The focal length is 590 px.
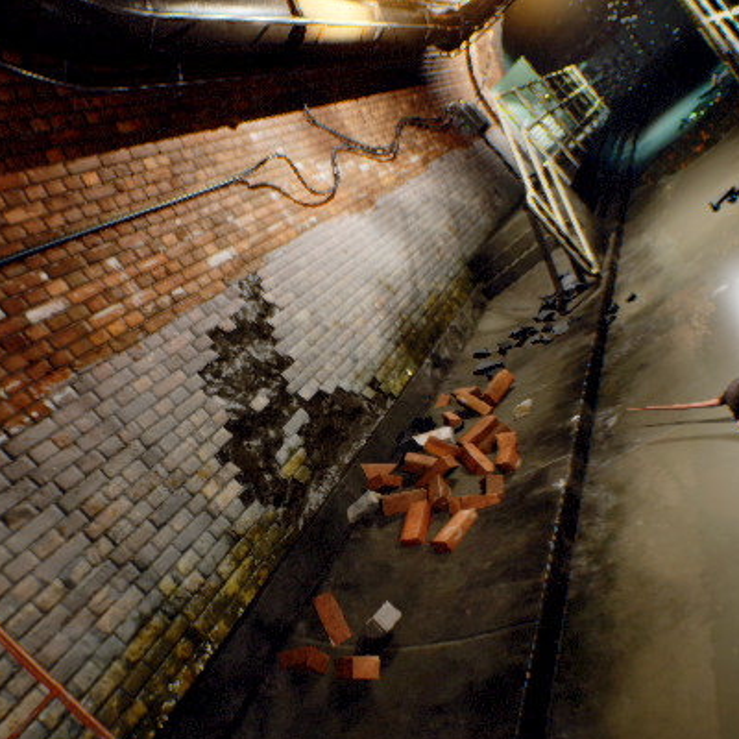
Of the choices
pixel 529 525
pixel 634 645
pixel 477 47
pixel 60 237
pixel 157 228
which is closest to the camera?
pixel 634 645

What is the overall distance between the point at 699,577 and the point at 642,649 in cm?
34

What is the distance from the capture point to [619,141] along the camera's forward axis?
48.2 feet

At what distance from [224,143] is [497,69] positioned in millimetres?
12527

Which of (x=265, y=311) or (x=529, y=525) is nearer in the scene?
(x=529, y=525)

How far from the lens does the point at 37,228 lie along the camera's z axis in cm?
344

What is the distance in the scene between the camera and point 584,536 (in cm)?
283

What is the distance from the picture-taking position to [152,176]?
14.5ft

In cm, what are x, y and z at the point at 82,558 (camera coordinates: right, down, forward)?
(-139, 91, 262)

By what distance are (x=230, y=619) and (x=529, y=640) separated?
1575mm

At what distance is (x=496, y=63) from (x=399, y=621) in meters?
15.8

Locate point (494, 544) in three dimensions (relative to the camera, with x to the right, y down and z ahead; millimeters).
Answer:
(627, 908, 3040)

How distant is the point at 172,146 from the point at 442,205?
470 cm

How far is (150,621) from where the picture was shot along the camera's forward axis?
2.68 meters

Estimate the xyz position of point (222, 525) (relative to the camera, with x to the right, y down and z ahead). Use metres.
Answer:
(-0.86, 0.91, 3.28)

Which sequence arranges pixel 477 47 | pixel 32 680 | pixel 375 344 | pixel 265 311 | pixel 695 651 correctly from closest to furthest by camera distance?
pixel 695 651, pixel 32 680, pixel 265 311, pixel 375 344, pixel 477 47

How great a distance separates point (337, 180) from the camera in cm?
654

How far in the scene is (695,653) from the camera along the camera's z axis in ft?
6.15

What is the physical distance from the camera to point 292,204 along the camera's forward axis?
5.80m

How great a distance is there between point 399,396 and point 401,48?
5.41m

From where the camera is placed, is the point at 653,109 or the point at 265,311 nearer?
the point at 265,311

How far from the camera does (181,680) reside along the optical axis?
2.63 meters

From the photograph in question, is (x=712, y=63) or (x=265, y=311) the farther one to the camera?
(x=712, y=63)
